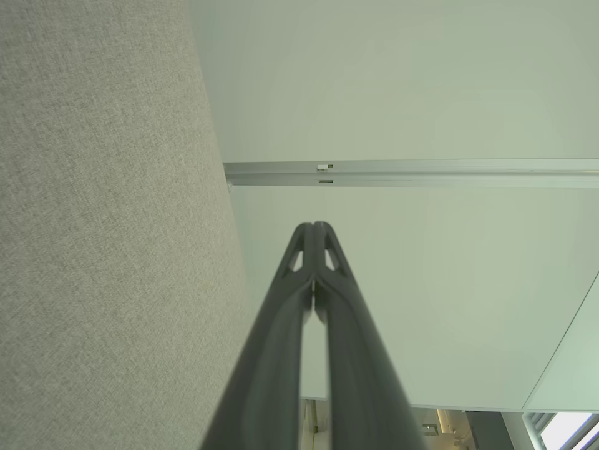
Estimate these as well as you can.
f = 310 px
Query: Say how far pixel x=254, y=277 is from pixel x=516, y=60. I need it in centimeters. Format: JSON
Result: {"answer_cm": 79.7}
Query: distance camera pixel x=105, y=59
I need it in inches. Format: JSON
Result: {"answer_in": 7.3}
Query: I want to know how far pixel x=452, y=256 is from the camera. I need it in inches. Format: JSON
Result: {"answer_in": 30.3}
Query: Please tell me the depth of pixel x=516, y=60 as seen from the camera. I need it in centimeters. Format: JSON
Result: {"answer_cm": 53.2}
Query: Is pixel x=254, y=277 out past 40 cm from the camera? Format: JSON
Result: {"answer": true}
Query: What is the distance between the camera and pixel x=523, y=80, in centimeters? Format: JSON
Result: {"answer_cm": 54.9}
